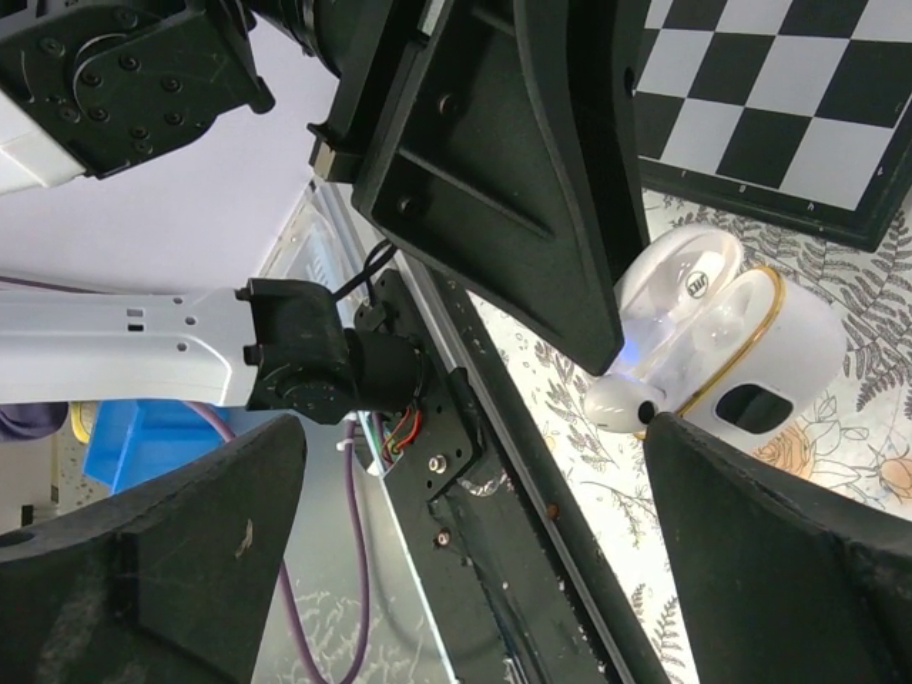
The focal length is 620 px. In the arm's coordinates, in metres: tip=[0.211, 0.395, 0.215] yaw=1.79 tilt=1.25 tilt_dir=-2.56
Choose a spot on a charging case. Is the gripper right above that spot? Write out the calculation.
Charging case: pixel (730, 359)
Spot straight below the gripper: (802, 452)
Gap right in the picture ≈ 0.047 m, after correcting for the viewing angle (in raw pixels, the point is left of the landing spot)
Gap up in the picture ≈ 0.014 m
Picture right, in the arm's axes = (cos(yaw), sin(yaw)) = (cos(1.79), sin(1.79)) = (-0.217, 0.976)
Picture up, in the arm's axes = (-sin(yaw), cos(yaw)) = (-0.976, -0.217)
Move = gap right × picture right + gap up × picture up = 0.047 × (-0.217, 0.976) + 0.014 × (-0.976, -0.217) = (-0.024, 0.043) m
New position = tip + move = (0.211, 0.395) + (-0.024, 0.043) = (0.187, 0.438) m
Length of the move = √((-0.024)² + 0.043²) = 0.049 m
Lined up (within 0.02 m)? 0.049 ≥ 0.02, so no
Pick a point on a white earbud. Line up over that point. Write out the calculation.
White earbud: pixel (624, 402)
Spot straight below the gripper: (802, 452)
Gap right in the picture ≈ 0.023 m, after correcting for the viewing angle (in raw pixels, the point is left of the landing spot)
Gap up in the picture ≈ 0.006 m
Picture right, in the arm's axes = (cos(yaw), sin(yaw)) = (cos(1.79), sin(1.79)) = (-0.217, 0.976)
Picture up, in the arm's axes = (-sin(yaw), cos(yaw)) = (-0.976, -0.217)
Move = gap right × picture right + gap up × picture up = 0.023 × (-0.217, 0.976) + 0.006 × (-0.976, -0.217) = (-0.011, 0.021) m
New position = tip + move = (0.211, 0.395) + (-0.011, 0.021) = (0.200, 0.416) m
Length of the move = √((-0.011)² + 0.021²) = 0.024 m
Lined up already (within 0.02 m)? 0.024 ≥ 0.02, so no
